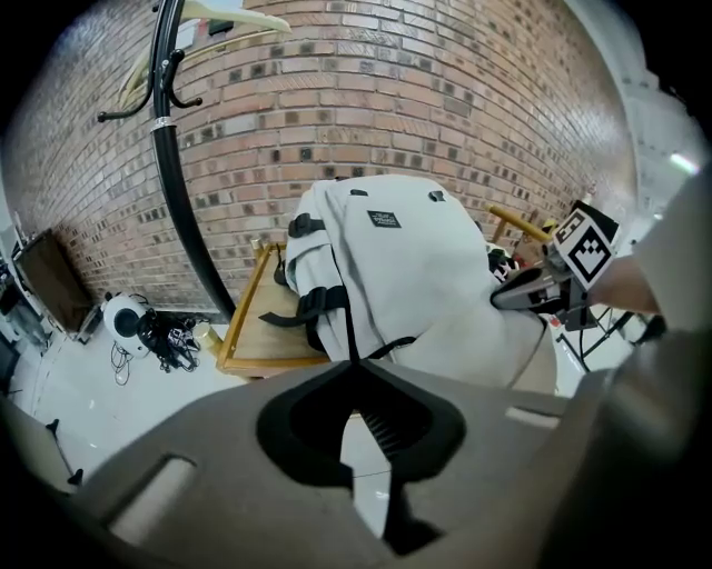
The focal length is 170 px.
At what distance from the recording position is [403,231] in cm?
21.4

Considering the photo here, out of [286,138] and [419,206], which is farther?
[286,138]

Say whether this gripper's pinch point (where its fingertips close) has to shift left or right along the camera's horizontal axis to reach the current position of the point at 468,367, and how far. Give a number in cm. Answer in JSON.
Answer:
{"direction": "right", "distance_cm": 10.2}

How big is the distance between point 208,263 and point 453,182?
875mm

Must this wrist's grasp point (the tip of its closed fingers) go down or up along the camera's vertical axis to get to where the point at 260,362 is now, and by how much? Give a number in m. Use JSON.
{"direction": "down", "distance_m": 0.043}

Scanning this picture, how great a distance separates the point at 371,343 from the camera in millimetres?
150

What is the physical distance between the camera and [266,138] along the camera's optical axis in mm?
407

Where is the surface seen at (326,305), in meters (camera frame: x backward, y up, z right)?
(-0.169, -0.024, -0.030)

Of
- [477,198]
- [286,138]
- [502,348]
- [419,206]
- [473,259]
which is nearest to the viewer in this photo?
[502,348]

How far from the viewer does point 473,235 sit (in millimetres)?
259

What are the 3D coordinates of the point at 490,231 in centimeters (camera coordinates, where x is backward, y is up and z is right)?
(-75.5, 27.5, 73.2)

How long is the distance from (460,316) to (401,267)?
0.294ft

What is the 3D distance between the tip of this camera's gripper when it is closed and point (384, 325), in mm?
51

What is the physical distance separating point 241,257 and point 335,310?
0.724 meters

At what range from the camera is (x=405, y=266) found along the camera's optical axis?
18.6 cm

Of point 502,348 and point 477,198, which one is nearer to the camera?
point 502,348

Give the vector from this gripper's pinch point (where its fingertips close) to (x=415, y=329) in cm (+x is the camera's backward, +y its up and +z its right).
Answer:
(-4.8, 0.6, 5.1)

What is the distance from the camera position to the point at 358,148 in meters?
0.476

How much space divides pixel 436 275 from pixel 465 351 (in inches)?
3.68

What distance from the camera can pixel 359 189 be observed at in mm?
260

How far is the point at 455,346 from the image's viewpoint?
149 millimetres

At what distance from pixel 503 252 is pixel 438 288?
0.774 ft

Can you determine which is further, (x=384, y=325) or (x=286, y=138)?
(x=286, y=138)

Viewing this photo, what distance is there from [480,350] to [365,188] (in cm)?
28.7

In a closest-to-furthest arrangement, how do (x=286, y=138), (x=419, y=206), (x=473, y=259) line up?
(x=473, y=259) < (x=419, y=206) < (x=286, y=138)

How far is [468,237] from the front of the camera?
252mm

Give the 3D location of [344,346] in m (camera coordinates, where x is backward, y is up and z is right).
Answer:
(-0.155, -0.062, -0.011)
